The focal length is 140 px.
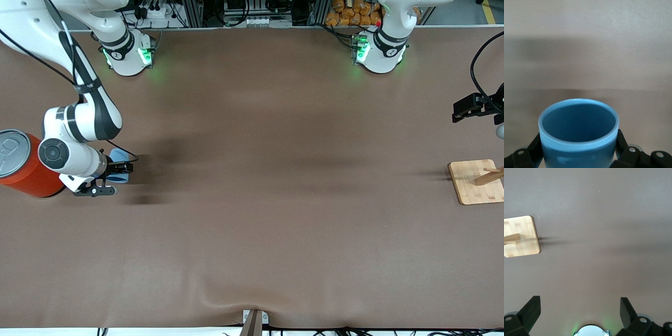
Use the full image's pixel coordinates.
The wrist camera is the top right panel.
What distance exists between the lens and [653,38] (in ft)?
0.63

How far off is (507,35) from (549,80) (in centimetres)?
8.4

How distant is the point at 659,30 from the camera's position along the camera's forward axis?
0.617ft

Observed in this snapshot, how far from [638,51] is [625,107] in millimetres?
95

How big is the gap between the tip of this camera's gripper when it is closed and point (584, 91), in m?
0.07

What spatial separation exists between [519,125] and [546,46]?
148 millimetres

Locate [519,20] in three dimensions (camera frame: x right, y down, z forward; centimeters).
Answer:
(-9.0, -8.4, 17.9)

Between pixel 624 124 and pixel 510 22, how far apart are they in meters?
0.24

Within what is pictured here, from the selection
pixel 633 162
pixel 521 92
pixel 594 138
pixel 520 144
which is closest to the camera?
pixel 633 162

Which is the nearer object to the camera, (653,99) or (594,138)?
(594,138)

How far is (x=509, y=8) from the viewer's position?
174mm

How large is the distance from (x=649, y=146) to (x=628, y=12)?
0.802ft

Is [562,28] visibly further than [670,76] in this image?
No

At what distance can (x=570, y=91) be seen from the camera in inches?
8.54

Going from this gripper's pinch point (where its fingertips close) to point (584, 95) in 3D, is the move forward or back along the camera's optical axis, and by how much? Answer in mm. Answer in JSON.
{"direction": "forward", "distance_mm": 56}

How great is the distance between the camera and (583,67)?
0.669ft

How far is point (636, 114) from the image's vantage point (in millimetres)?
237

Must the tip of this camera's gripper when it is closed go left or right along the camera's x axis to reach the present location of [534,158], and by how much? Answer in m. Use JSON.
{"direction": "left", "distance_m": 0.038}

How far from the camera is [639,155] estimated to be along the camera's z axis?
0.10 meters

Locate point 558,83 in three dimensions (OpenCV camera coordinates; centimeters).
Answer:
(-4.6, 0.0, 21.2)

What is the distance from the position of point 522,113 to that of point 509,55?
0.10 metres

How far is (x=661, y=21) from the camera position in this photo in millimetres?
184

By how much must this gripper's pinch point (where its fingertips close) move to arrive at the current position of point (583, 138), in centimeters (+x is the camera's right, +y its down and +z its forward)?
(0.3, 1.2, 1.5)

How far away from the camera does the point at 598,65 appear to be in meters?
0.20

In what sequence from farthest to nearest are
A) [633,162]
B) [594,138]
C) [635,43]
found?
[635,43] > [594,138] > [633,162]

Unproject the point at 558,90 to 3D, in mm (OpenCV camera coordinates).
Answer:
(-48, 11, 216)

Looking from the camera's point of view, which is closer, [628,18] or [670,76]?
[628,18]
